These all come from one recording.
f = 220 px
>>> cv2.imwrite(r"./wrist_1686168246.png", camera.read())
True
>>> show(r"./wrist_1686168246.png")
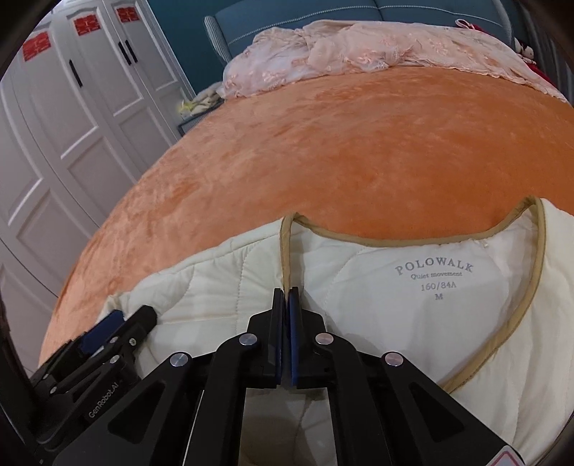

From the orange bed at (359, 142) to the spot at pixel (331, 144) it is 1.2 in.
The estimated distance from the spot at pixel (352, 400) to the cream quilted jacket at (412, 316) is 2.2 in.
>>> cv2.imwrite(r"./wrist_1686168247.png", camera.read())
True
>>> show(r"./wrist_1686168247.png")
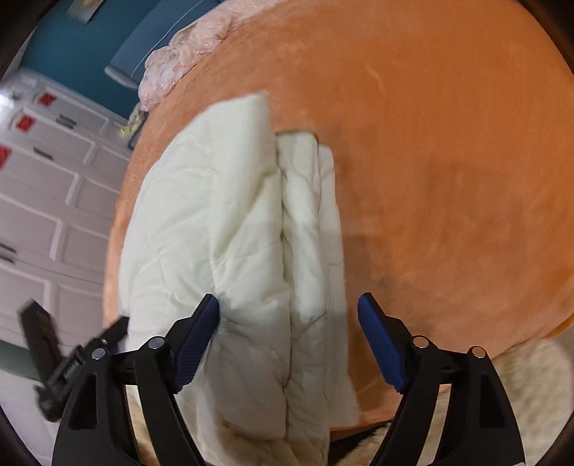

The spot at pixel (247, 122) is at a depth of 5.2 in.
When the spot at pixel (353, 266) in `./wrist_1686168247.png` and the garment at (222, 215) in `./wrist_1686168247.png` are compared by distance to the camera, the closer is the garment at (222, 215) in `./wrist_1686168247.png`.
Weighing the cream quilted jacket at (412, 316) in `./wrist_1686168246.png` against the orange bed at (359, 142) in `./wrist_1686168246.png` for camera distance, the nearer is the cream quilted jacket.
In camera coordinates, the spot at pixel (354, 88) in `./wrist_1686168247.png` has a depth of 7.5 in.
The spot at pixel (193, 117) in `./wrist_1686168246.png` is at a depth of 46.3 in.
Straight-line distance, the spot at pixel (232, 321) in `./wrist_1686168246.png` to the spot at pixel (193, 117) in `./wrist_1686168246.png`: 57.9 in.
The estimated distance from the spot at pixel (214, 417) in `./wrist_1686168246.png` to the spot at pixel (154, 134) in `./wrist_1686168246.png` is 58.4 in.
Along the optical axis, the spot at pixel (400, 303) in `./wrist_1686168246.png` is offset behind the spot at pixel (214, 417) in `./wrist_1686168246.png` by 2.0 in.
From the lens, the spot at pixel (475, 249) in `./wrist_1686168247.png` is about 4.0 in away.
